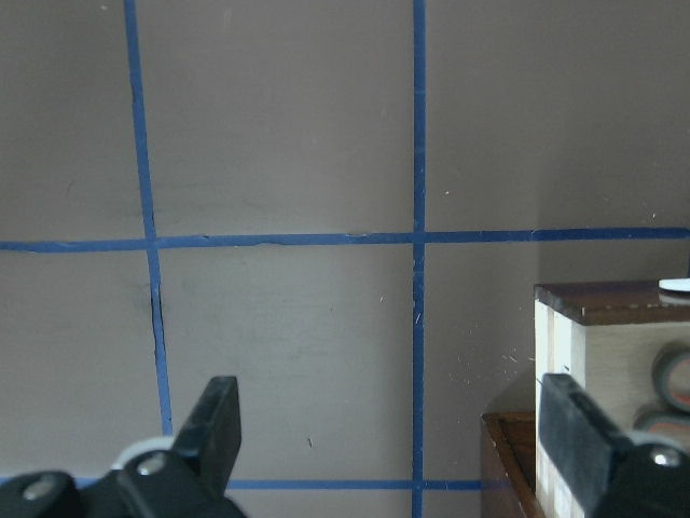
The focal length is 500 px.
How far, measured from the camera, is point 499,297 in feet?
1.482

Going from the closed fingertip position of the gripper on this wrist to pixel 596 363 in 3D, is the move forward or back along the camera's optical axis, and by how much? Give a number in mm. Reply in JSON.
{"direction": "forward", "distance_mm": 174}

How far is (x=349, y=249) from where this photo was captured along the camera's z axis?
1.474 feet

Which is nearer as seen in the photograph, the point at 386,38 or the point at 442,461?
the point at 386,38

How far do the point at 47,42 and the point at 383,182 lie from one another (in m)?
0.310

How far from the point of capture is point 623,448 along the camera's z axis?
104 millimetres

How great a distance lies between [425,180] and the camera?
0.436m

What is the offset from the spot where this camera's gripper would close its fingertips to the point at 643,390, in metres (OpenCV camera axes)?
(0.181, 0.049, 0.175)

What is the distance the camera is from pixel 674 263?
44.1 centimetres

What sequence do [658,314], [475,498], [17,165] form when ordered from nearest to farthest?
[658,314]
[17,165]
[475,498]

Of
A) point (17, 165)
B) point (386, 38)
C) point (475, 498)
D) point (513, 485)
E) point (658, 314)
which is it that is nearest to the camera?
point (658, 314)

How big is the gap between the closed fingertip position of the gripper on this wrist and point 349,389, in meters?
0.324

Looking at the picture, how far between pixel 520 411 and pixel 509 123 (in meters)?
0.260

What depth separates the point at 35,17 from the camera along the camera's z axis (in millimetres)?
424

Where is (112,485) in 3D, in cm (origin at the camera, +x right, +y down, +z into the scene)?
(-4.6, 4.3, 9.5)

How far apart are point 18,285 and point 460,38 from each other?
45.2 cm

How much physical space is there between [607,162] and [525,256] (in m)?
0.104

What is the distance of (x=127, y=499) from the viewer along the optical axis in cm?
8.9

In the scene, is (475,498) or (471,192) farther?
(475,498)

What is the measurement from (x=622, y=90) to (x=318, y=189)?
26.7 cm

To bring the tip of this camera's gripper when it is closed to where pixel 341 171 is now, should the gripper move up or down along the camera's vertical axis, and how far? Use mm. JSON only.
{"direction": "up", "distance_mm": 114}

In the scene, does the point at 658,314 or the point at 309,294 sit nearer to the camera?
the point at 658,314

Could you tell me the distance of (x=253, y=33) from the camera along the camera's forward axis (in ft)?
1.378

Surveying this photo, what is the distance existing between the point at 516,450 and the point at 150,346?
13.29 inches

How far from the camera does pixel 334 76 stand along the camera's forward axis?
1.390 ft

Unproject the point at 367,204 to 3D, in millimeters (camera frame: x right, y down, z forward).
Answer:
(12, -47, 442)

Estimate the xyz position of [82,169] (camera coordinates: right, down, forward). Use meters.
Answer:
(-0.240, -0.078, 0.445)
